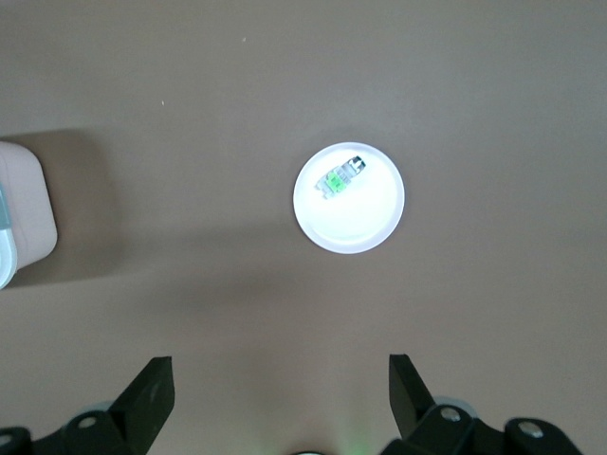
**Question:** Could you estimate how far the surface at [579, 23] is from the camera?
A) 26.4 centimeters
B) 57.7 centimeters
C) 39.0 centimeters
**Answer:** B)

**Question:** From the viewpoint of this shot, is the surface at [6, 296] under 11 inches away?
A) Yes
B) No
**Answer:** B)

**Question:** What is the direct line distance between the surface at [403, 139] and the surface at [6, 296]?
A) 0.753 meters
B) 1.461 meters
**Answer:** A)

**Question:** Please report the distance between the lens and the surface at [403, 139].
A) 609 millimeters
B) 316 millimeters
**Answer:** A)

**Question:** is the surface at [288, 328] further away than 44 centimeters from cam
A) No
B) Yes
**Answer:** B)

